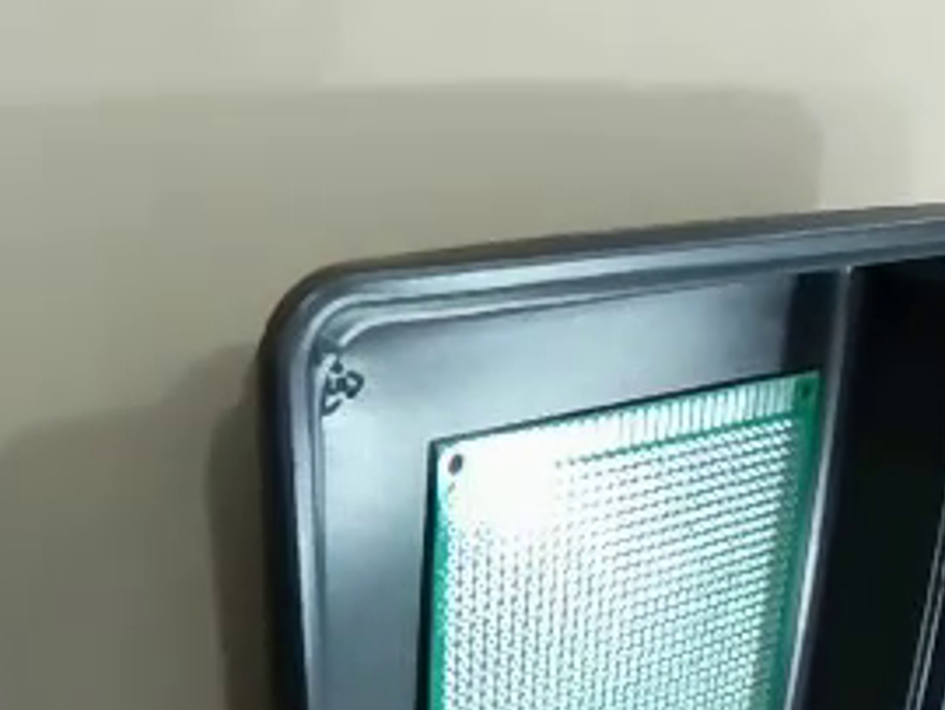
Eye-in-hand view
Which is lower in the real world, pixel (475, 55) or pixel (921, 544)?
pixel (475, 55)
